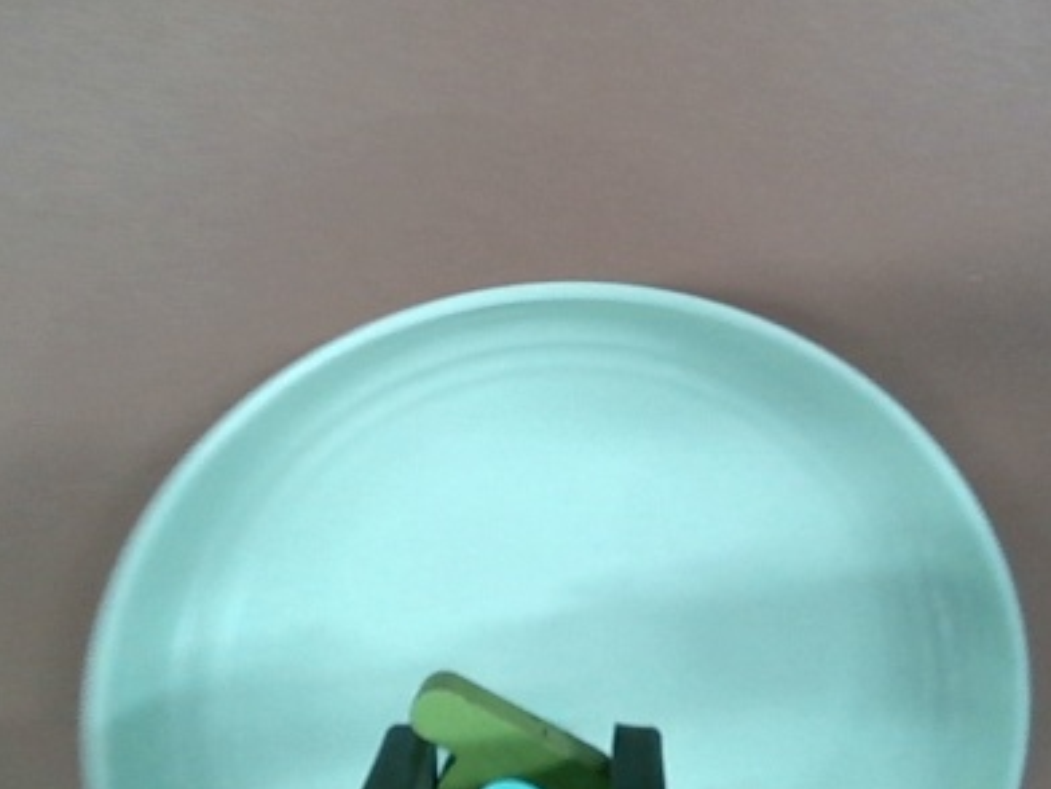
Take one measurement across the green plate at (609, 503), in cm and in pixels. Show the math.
Physical span ≈ 18.3 cm
Edge pixels: (110, 585), (1014, 604)
Apparent span = √((1014 - 110)² + (604 - 585)²) = 904 px
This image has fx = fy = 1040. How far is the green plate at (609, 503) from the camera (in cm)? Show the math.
Distance = focal length × physical span / apparent span = 1040 × 18.3 / 904 = 21.1 cm
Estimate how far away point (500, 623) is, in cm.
23.4
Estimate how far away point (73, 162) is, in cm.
21.2
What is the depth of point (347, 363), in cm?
20.1
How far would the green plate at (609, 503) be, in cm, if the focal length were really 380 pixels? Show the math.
Distance = focal length × physical span / apparent span = 380 × 18.3 / 904 = 7.7 cm
